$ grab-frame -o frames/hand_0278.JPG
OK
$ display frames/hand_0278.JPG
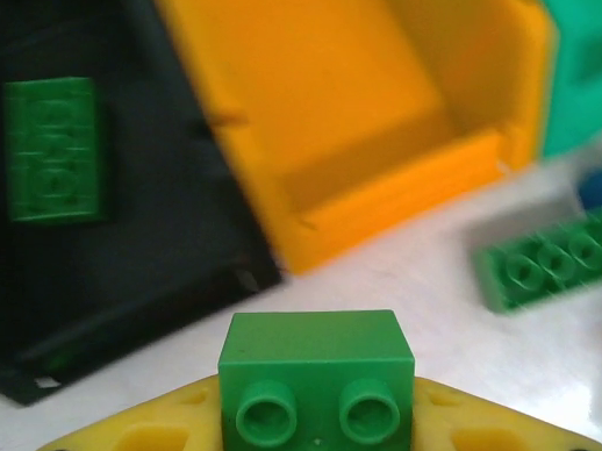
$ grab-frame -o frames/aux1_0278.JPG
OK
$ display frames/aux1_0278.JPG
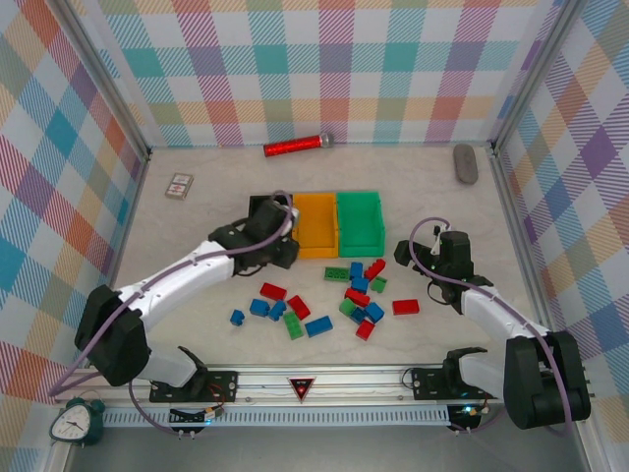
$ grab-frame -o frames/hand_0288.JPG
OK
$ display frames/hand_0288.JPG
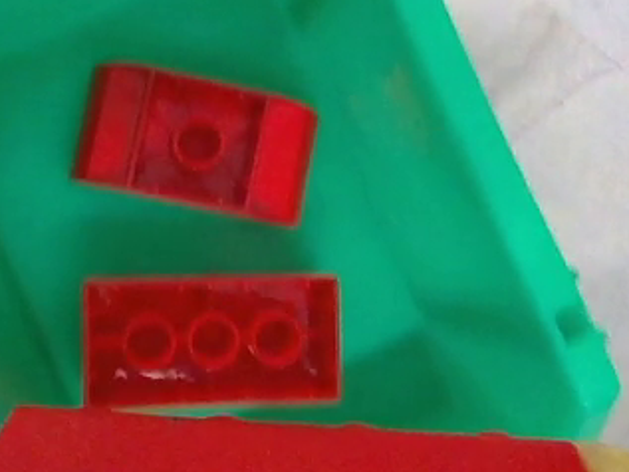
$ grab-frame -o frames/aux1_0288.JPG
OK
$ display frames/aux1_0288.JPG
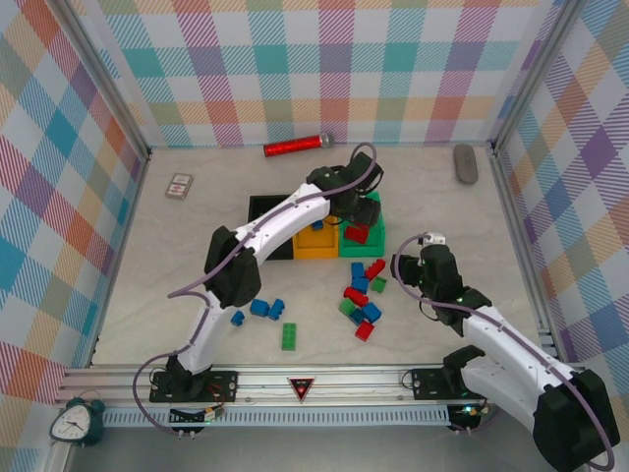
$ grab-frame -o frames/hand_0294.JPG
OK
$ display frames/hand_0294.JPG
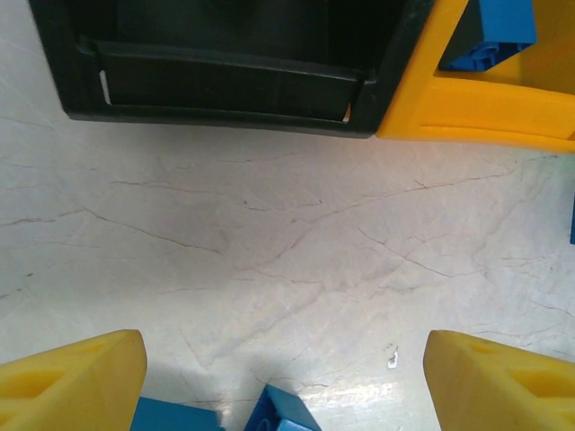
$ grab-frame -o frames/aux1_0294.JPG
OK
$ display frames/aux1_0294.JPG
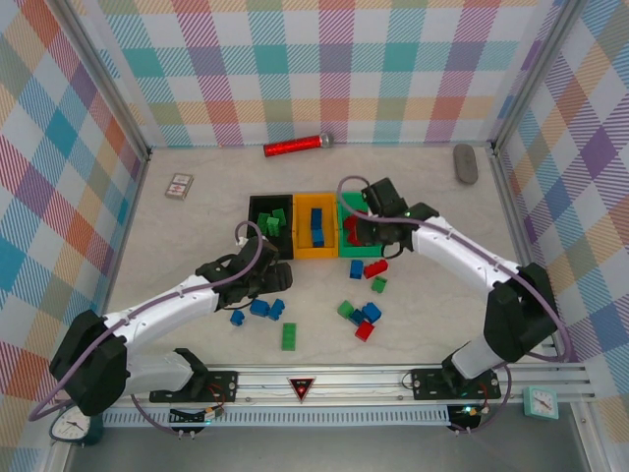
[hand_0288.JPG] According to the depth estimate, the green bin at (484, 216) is 0.157 metres from the camera.
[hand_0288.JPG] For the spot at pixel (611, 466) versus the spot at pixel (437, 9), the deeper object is the spot at pixel (437, 9).
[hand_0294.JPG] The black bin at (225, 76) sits 0.124 metres from the camera.
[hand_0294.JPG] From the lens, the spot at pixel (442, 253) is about 0.191 metres away.
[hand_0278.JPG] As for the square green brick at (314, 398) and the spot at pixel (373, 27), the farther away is the spot at pixel (373, 27).
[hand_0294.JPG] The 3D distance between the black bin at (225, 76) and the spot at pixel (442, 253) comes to 0.144 metres.
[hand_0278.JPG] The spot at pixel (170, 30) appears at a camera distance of 0.157 metres.
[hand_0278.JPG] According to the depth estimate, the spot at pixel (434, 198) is 0.194 metres from the camera.
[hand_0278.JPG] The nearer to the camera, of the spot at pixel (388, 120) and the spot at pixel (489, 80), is the spot at pixel (489, 80).
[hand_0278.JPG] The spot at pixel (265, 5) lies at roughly 0.239 metres from the camera.
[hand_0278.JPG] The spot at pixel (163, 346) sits 0.219 metres from the camera.
